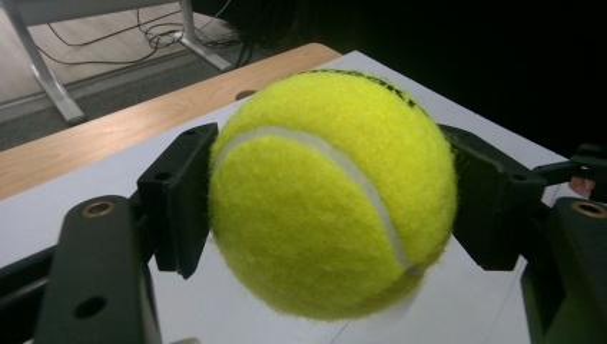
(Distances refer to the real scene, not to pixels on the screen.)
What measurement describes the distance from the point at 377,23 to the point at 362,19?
0.084 meters

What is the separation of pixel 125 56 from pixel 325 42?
1146 mm

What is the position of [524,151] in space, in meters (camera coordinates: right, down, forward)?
(0.328, -0.031, 0.457)

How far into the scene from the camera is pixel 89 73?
5.249 ft

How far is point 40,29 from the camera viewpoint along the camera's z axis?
183.4 cm

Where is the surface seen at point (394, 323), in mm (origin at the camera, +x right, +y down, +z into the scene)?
(76, 126, 259)

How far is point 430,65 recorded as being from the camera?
46.42 inches

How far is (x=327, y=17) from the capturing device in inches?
58.01

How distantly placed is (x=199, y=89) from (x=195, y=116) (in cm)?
7.1

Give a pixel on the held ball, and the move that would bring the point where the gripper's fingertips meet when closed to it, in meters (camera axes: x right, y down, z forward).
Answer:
[332,194], offset (0.002, 0.009, -0.041)

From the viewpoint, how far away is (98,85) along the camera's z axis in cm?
154.0

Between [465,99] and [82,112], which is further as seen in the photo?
[82,112]

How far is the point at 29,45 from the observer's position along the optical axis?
133.1 cm

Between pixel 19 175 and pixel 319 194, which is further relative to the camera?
pixel 19 175

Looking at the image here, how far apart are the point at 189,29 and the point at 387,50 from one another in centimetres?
119.7

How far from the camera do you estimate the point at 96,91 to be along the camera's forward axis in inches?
59.39

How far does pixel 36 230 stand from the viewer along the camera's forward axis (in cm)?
26.8

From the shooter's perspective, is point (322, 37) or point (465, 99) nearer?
point (465, 99)
